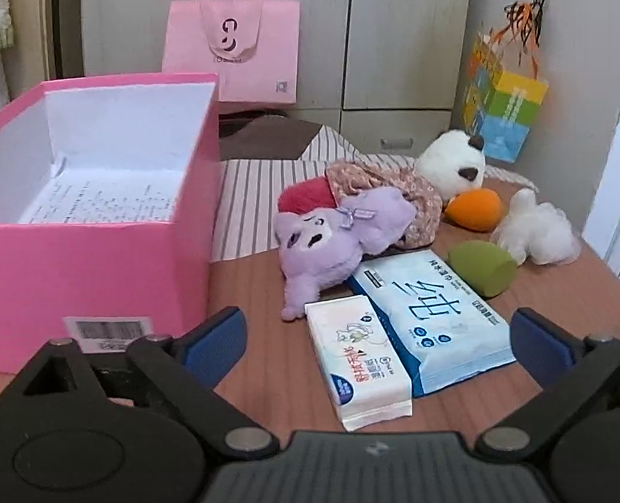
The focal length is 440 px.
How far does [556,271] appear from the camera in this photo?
1.127ft

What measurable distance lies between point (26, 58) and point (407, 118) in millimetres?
1172

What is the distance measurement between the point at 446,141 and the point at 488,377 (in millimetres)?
248

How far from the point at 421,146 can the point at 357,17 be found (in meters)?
0.451

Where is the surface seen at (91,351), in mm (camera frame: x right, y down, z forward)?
(-122, 57, 217)

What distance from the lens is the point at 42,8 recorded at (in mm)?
932

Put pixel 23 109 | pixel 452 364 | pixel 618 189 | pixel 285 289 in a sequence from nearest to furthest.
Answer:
pixel 452 364 < pixel 285 289 < pixel 23 109 < pixel 618 189

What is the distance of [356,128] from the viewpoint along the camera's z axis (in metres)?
1.213

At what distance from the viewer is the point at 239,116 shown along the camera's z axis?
1005 mm

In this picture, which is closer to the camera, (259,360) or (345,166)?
(259,360)

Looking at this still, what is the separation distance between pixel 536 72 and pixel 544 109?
3.16 inches

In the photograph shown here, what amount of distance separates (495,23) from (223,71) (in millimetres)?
700

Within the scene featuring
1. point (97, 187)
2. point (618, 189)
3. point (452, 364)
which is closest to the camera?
point (452, 364)

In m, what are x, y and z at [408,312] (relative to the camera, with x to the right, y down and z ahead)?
(0.062, 0.040, 0.276)

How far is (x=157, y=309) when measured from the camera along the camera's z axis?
20.5 cm

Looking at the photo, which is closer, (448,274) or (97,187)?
(448,274)

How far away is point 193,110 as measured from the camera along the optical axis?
0.424 metres

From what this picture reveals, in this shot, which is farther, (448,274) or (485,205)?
(485,205)

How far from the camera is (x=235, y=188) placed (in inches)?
17.52

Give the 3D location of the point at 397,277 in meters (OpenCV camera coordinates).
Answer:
(0.062, 0.019, 0.309)

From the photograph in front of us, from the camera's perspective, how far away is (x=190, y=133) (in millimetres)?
438

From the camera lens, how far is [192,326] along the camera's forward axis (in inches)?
9.11

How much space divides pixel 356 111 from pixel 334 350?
1.041m
